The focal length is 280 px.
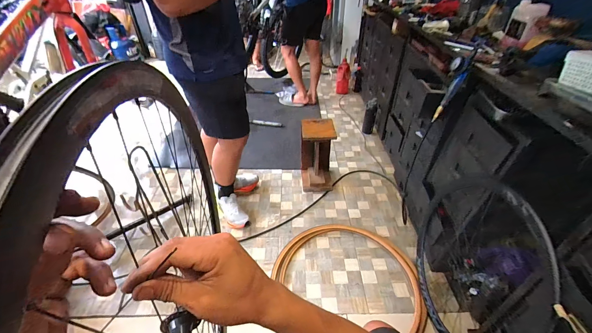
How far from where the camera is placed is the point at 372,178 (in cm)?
185.5

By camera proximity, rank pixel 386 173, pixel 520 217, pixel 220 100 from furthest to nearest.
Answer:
pixel 386 173 → pixel 220 100 → pixel 520 217

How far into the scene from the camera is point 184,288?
0.26 meters

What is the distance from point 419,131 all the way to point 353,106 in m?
1.26

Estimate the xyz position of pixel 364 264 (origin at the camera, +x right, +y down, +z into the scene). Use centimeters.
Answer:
(33.6, 47.9, 136.2)

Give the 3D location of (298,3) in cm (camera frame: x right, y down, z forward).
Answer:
(1.9, -123.6, 210.7)

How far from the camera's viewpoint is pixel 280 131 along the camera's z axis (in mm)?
2319

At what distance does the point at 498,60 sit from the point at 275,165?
1490mm

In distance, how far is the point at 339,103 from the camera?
2731mm

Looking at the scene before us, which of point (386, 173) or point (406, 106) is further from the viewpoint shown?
point (386, 173)

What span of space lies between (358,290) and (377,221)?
0.45m

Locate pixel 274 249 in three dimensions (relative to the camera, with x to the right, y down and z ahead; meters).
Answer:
(-0.106, 0.419, 1.399)

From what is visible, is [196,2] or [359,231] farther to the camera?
[359,231]

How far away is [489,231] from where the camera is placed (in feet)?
3.50

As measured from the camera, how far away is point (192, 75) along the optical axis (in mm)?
1100

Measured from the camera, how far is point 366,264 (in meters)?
1.36

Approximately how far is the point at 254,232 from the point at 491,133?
1.15m

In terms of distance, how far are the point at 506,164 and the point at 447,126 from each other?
1.134 ft

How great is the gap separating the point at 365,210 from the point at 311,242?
1.298 feet

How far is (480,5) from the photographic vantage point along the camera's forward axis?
5.009ft

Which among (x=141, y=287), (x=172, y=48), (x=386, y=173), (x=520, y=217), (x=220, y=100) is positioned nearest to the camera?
(x=141, y=287)

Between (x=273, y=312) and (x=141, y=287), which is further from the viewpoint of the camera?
(x=273, y=312)

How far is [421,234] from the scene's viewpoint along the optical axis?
1.33 metres
